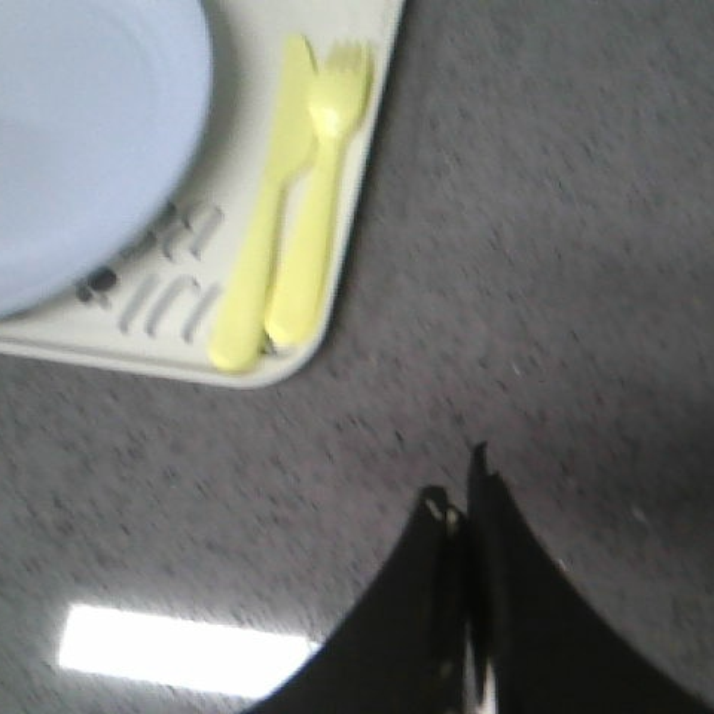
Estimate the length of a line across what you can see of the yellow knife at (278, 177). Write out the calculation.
Physical size ~ 15.6 cm
Edge pixels: (229, 372), (311, 51)
Apparent size = sqrt((311 - 229)**2 + (372 - 51)**2) = 331 px
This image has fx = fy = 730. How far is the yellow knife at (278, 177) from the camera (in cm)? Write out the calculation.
Depth = focal length * physical size / apparent size = 730 * 15.6 / 331 = 34.4 cm
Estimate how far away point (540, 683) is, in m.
0.065
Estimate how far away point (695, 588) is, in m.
0.295
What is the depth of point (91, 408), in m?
0.315
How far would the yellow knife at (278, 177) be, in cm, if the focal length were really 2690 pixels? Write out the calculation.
Depth = focal length * physical size / apparent size = 2690 * 15.6 / 331 = 126.8 cm
